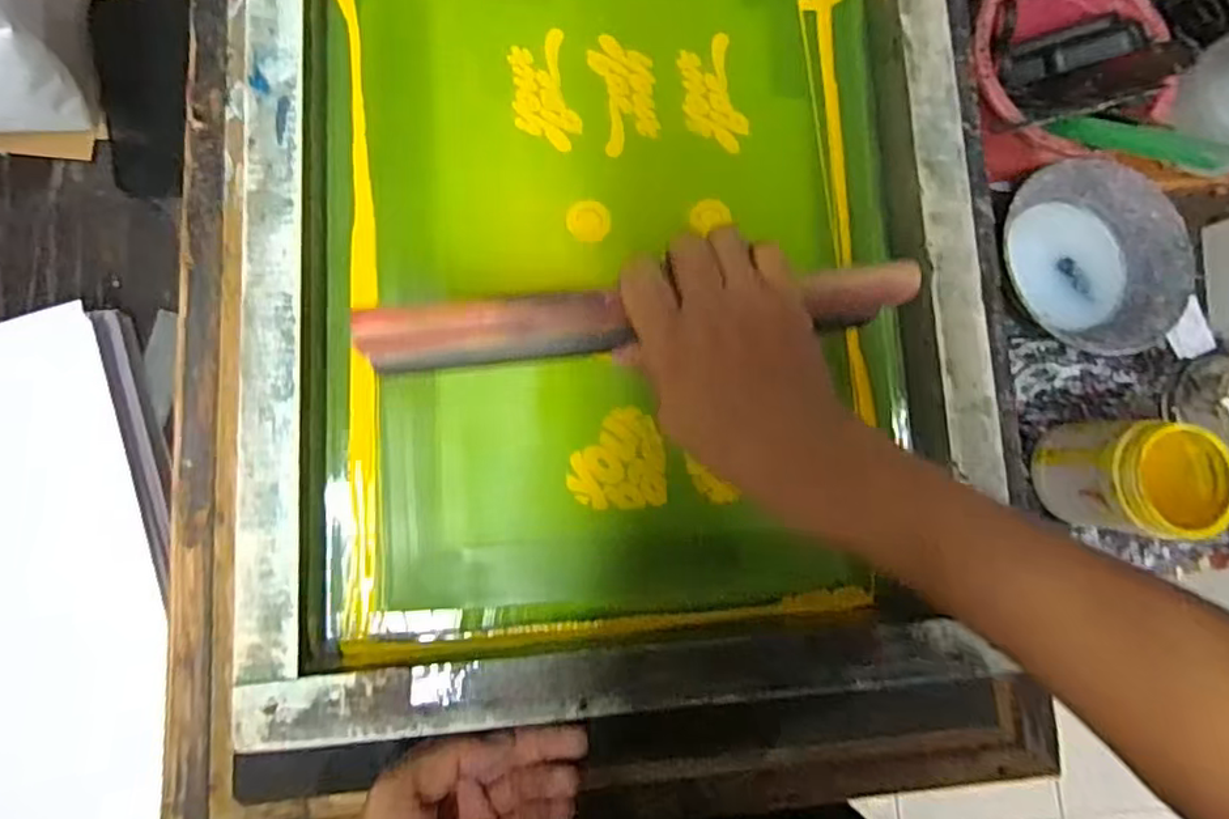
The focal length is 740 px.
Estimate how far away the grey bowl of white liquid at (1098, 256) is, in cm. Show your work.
Opposite edges: (1093, 156), (1093, 354)
Real span ~ 16.6 cm
Apparent span = 354 - 156 = 198 px
Distance from the camera = focal length * real span / apparent span = 740 * 16.6 / 198 = 62.0 cm
